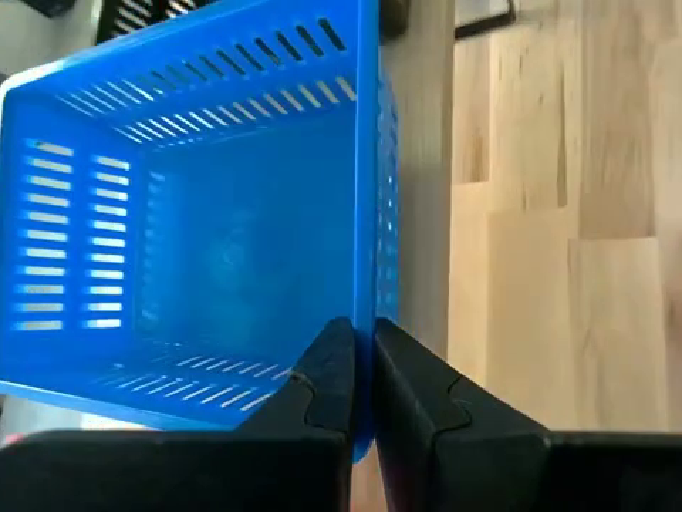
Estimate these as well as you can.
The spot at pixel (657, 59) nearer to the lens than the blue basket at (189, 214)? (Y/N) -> N
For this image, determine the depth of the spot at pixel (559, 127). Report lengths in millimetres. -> About 300 mm
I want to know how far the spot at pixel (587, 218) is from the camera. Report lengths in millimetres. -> About 280 mm
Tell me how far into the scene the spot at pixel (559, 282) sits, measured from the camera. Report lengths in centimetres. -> About 28.0 cm
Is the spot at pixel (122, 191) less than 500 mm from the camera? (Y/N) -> Y
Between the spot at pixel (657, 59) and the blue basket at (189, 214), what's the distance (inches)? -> About 11.3 in
